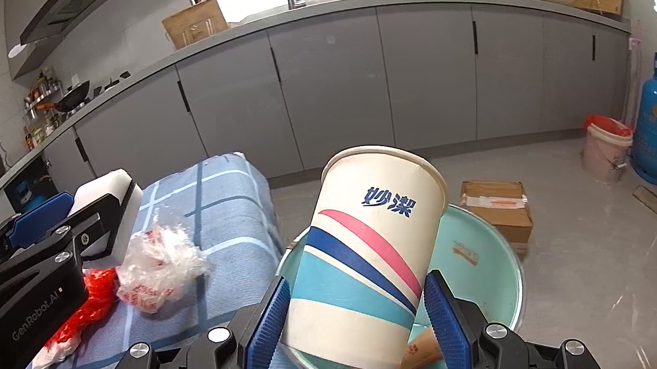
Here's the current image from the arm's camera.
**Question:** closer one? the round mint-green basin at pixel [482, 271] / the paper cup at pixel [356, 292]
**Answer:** Closer: the paper cup

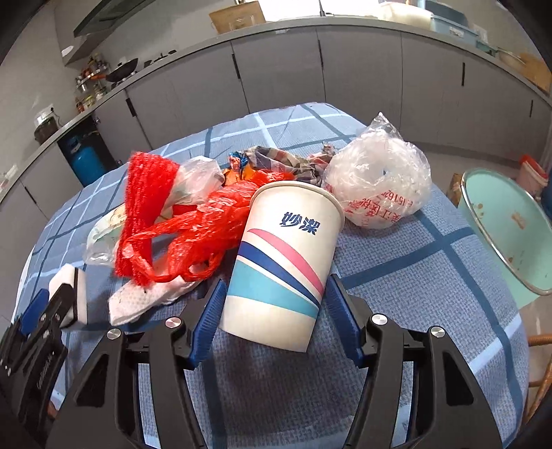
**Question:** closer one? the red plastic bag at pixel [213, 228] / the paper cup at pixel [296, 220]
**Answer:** Closer: the paper cup

